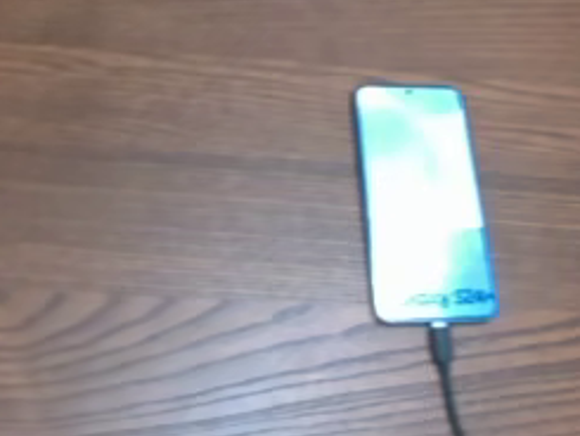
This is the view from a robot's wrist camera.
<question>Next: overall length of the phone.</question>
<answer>15.4 cm</answer>
